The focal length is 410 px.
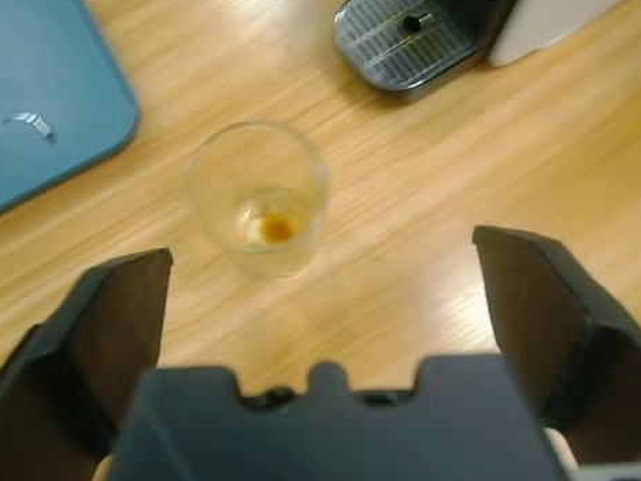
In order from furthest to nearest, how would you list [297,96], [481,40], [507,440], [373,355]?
1. [297,96]
2. [481,40]
3. [373,355]
4. [507,440]

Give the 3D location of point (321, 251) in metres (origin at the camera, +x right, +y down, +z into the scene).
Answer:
(0.000, 0.008, 0.282)

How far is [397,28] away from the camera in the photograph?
302 mm

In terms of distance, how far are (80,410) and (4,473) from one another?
0.02m

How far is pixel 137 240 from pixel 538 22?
0.31 meters

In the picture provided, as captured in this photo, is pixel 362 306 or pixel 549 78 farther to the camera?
pixel 549 78

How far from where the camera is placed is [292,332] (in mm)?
267

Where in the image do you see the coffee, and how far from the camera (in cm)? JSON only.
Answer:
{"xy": [270, 228], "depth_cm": 28.4}

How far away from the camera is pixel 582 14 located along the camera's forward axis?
31.1cm

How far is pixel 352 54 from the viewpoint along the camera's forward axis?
298 millimetres

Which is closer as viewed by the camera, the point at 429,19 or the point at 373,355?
the point at 373,355

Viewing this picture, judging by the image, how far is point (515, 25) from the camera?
273 millimetres

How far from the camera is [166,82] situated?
319 mm

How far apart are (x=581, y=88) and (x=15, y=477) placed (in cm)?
38.4

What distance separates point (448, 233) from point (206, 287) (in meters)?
0.17

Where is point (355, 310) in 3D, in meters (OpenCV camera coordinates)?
(0.024, 0.047, 0.270)

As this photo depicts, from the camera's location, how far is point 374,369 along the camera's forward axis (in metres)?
0.26

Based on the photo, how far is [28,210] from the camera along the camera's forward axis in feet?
0.96
